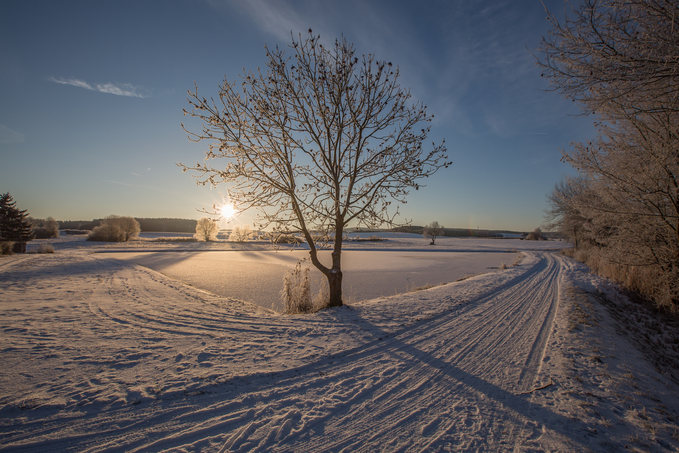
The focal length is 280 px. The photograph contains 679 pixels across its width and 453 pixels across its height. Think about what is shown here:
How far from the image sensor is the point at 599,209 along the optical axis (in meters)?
7.11

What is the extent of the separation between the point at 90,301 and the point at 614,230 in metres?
18.1

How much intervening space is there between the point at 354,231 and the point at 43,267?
14158 millimetres

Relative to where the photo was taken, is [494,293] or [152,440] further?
[494,293]

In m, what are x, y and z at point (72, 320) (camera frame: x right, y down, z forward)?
(-5.31, 1.87, 5.67)

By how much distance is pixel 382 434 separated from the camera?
2.50 meters

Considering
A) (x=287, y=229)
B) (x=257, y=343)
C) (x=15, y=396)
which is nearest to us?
(x=15, y=396)

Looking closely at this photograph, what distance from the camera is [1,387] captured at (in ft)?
10.2

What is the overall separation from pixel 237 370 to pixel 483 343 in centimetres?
388

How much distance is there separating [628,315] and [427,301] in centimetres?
546

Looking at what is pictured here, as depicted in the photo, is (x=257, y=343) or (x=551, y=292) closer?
(x=257, y=343)

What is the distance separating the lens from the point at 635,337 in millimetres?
5776

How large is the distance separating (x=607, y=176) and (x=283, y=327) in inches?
333

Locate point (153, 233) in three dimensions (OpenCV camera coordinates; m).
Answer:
(-44.94, 1.62, 68.50)

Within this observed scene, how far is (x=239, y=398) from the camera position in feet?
9.99

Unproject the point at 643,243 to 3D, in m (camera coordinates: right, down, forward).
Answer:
(8.67, 0.46, 7.84)

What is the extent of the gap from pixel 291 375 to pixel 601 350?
16.5 ft

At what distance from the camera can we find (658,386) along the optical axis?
142 inches

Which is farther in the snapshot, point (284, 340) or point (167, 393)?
point (284, 340)

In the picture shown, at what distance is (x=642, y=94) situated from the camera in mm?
4562

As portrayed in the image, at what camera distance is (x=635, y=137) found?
671 cm

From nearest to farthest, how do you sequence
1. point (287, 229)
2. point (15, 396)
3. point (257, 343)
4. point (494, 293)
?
point (15, 396) → point (257, 343) → point (287, 229) → point (494, 293)

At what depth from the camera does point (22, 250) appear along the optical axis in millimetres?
22357
